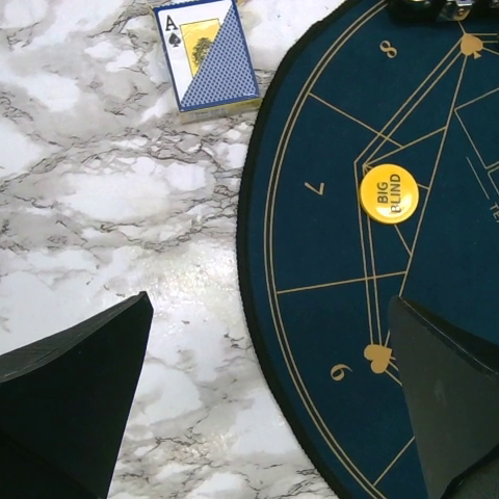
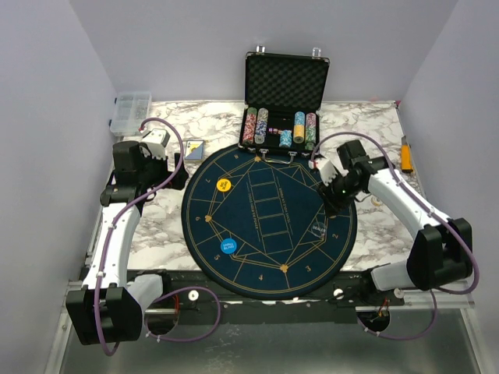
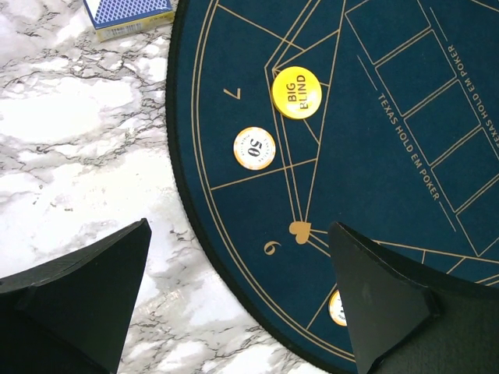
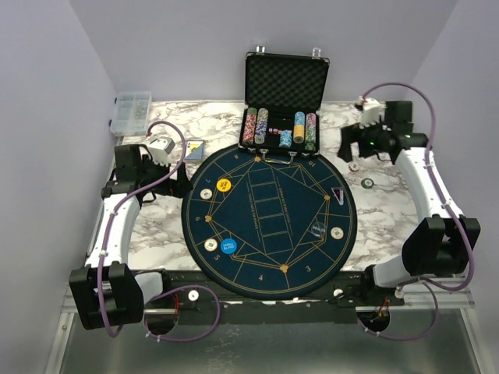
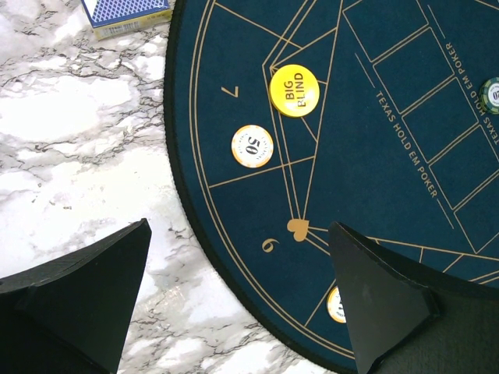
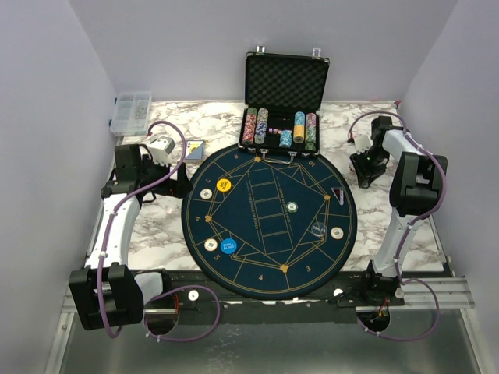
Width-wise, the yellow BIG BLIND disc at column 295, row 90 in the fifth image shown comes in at 5.0 cm.
